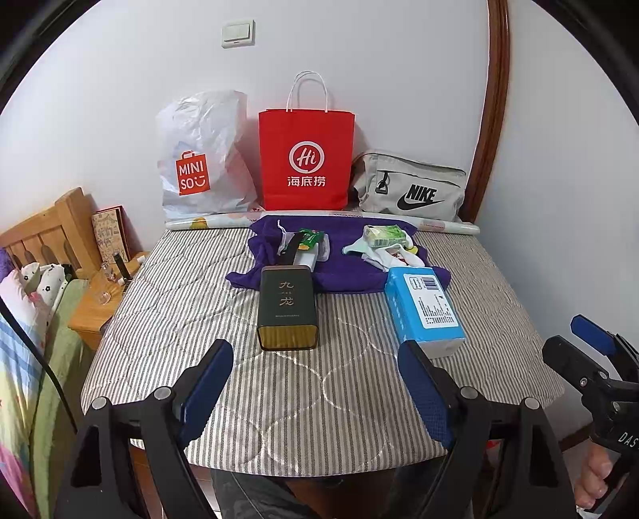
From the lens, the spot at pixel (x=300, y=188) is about 60.4 cm away.
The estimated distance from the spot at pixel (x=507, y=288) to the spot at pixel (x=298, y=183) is 60.1 cm.
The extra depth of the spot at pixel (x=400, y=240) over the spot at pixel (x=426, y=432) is 19.0 cm.
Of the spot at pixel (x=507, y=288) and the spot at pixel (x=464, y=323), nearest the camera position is the spot at pixel (x=464, y=323).
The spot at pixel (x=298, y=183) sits 59.4 cm from the camera.
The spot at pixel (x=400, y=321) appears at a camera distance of 36.1 cm.
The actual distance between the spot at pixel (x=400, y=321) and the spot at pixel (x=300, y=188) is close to 42.0 cm.
